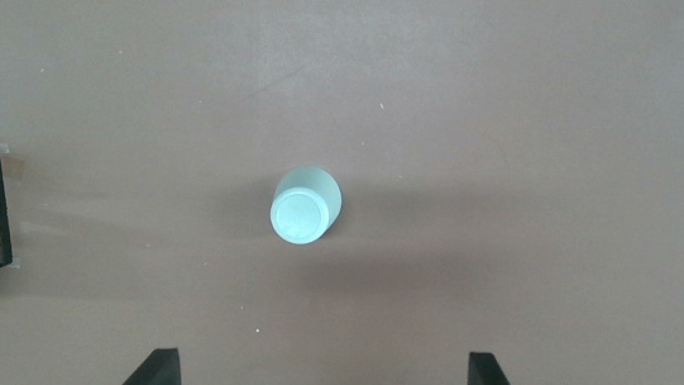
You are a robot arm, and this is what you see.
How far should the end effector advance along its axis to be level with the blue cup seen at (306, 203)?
30.0 centimetres
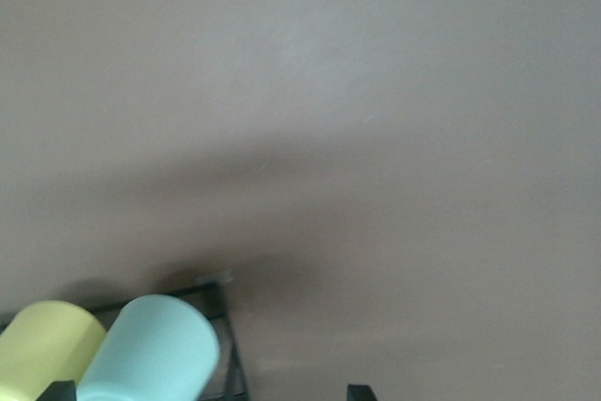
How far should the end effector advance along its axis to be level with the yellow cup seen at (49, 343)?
11.6 centimetres
